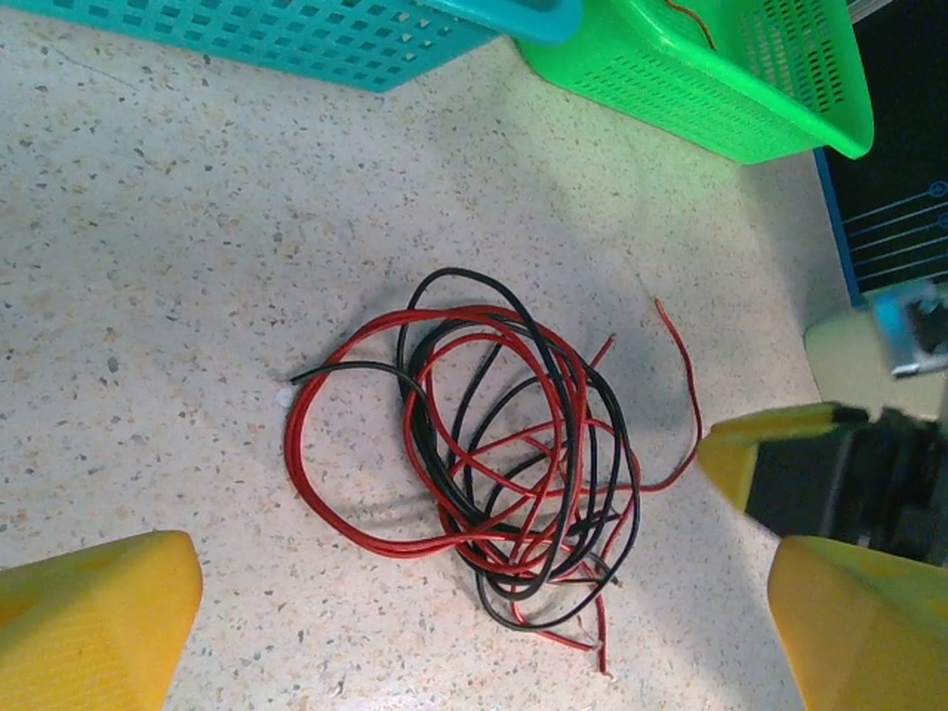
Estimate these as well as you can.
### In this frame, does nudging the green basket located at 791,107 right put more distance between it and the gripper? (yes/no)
Yes

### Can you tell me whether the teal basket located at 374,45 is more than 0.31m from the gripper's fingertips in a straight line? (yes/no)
No

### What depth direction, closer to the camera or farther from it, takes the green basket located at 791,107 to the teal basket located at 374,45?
Closer

